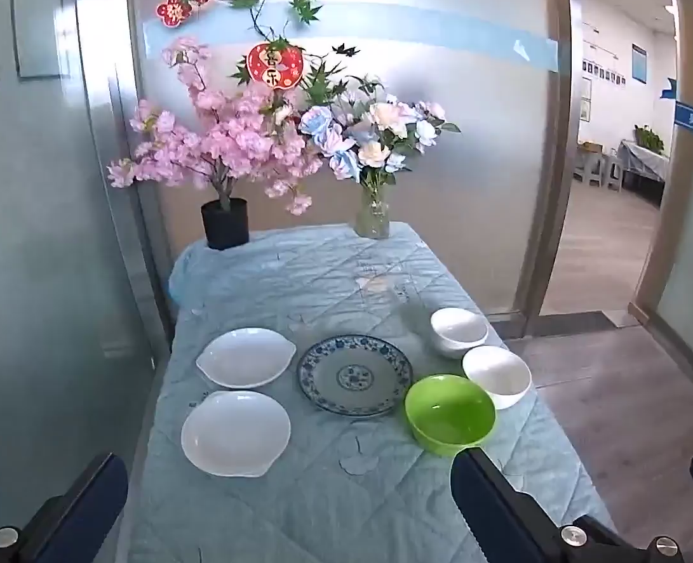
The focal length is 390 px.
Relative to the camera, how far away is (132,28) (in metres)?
0.735

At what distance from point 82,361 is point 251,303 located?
1.824 feet

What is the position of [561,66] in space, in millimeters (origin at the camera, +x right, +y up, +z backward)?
(738, 736, -1017)

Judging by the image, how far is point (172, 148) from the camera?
30.71 inches

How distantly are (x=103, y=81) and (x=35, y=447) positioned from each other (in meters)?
0.873

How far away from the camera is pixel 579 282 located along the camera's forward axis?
1921 mm

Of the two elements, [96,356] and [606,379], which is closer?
[96,356]

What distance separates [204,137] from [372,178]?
414mm

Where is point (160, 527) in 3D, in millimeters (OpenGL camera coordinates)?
(-203, -273, -336)

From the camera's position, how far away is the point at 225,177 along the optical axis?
34.68 inches

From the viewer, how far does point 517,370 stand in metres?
0.553

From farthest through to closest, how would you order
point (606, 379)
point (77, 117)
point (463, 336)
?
point (606, 379)
point (77, 117)
point (463, 336)

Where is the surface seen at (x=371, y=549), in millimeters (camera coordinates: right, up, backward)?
(36, -279, -340)

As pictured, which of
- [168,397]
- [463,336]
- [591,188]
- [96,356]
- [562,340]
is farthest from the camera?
[591,188]

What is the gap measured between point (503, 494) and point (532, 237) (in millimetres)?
1459

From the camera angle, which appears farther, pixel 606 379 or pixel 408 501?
pixel 606 379

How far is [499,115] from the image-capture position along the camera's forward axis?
1.109 metres

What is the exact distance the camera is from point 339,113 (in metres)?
0.945

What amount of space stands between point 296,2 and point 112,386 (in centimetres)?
120.4

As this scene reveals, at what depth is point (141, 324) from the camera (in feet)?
3.418

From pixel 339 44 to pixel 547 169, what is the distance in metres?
0.814

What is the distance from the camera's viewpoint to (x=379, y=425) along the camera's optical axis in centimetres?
49.7
